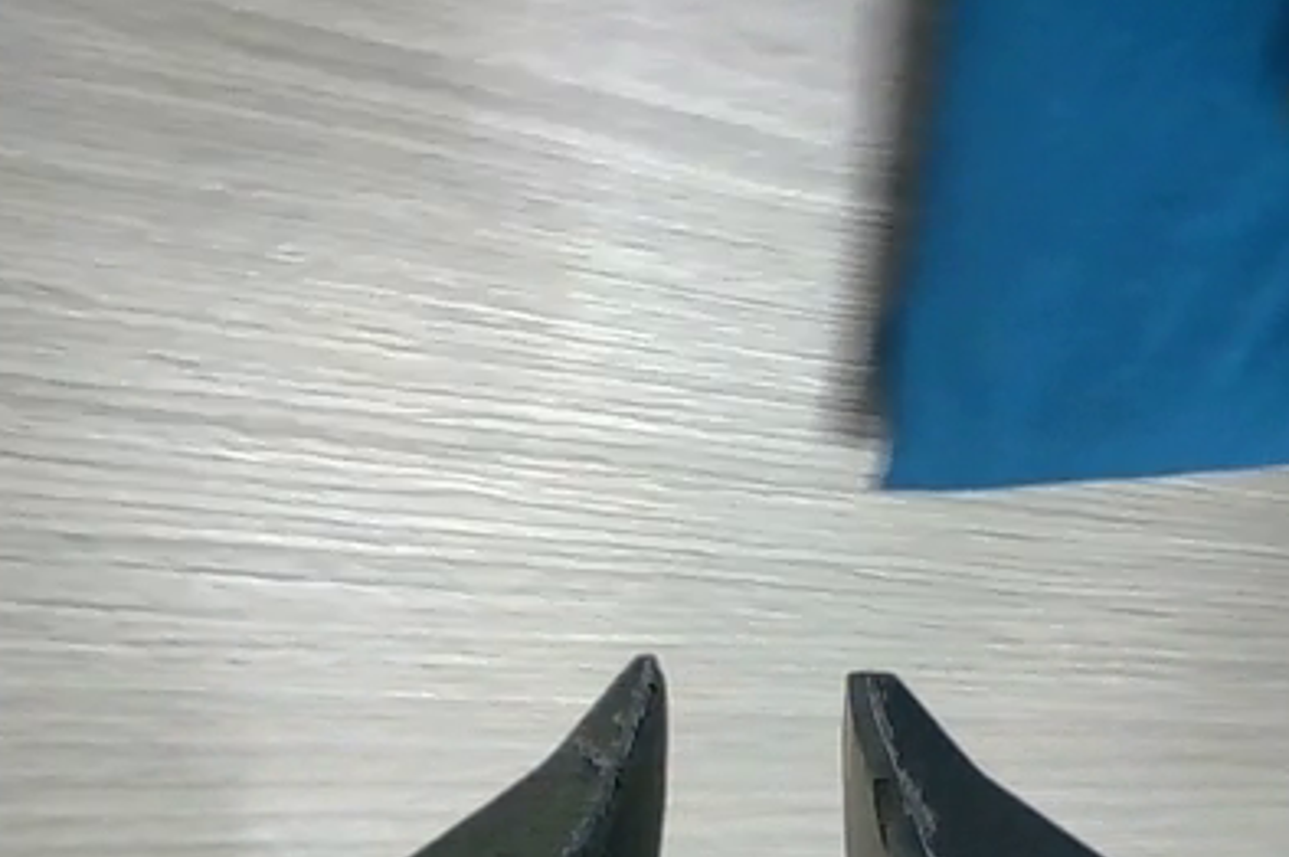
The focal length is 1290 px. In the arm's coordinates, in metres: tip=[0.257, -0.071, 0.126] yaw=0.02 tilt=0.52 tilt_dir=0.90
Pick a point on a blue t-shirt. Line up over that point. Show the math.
Blue t-shirt: pixel (1182, 224)
Where the gripper would land: (560, 355)
Offset right in the image ≈ 0.122 m
Offset up in the image ≈ 0.021 m
Image right, in the arm's axes = (cos(yaw), sin(yaw)) = (cos(0.02), sin(0.02)) = (1.000, 0.020)
Image up, in the arm's axes = (-sin(yaw), cos(yaw)) = (-0.020, 1.000)
Move = offset right × image right + offset up × image up = 0.122 × (1.000, 0.020) + 0.021 × (-0.020, 1.000) = (0.122, 0.023) m
New position = tip + move = (0.257, -0.071) + (0.122, 0.023) = (0.379, -0.048) m
Length of the move = √(0.122² + 0.023²) = 0.124 m
Lined up already (within 0.02 m)? 0.124 ≥ 0.02, so no
